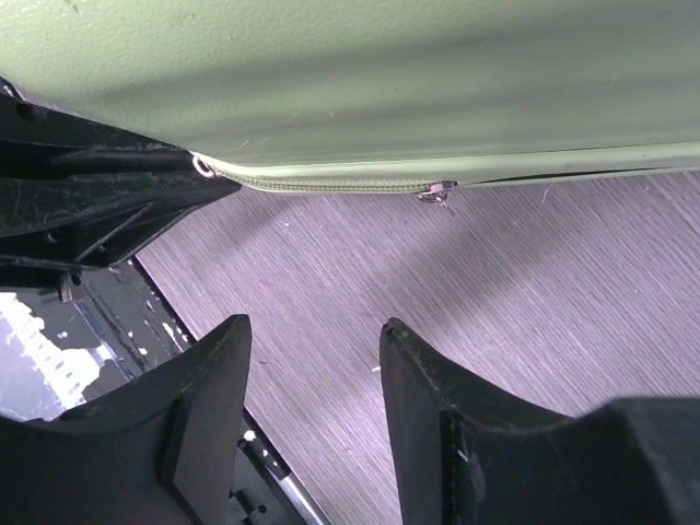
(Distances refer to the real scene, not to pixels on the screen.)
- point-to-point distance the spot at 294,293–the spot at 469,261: 11.4 centimetres
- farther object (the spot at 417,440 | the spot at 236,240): the spot at 236,240
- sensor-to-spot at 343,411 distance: 31.6 centimetres
